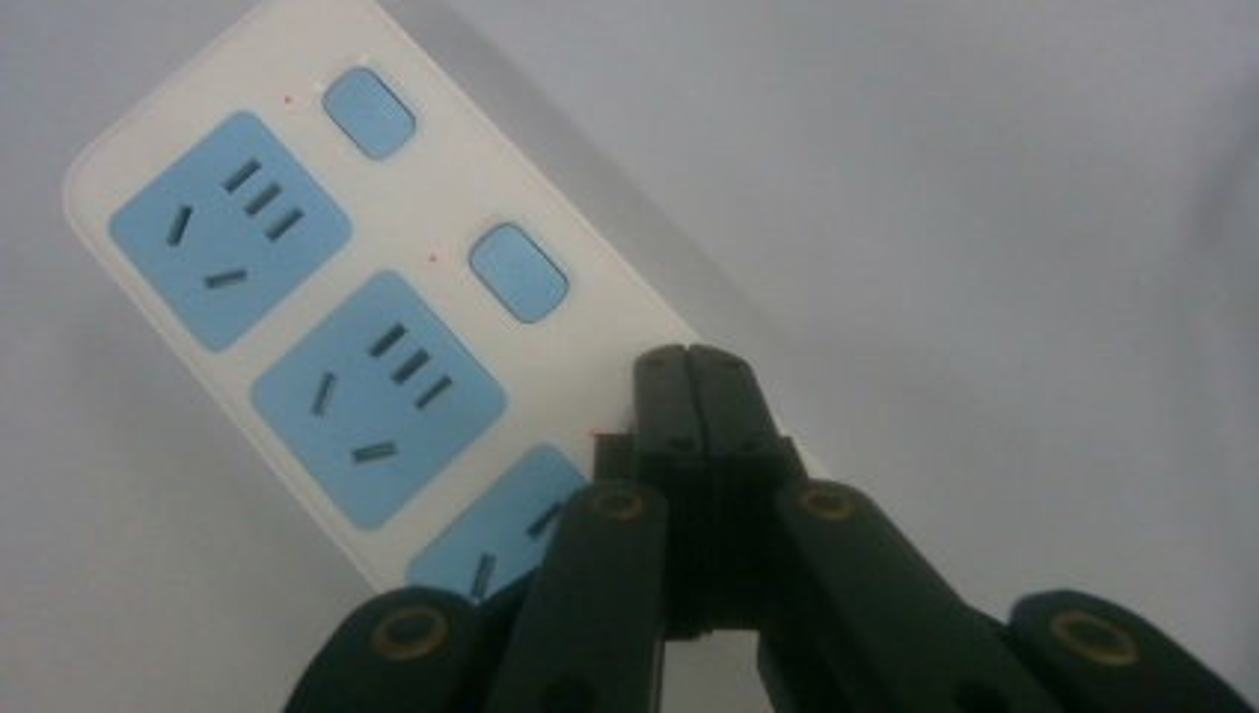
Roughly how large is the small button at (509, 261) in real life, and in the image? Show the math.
True size ≈ 1.8 cm
Opposite edges: (485, 235), (551, 308)
Apparent size = √((551 - 485)² + (308 - 235)²) = 98 px
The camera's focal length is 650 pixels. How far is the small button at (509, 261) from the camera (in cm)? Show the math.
Distance = focal length · true size / apparent size = 650 · 1.8 / 98 = 11.9 cm
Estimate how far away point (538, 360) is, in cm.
11.3
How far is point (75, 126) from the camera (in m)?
0.149
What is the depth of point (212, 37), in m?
0.151
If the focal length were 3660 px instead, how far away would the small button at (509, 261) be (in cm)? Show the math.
Distance = focal length · true size / apparent size = 3660 · 1.8 / 98 = 67.2 cm
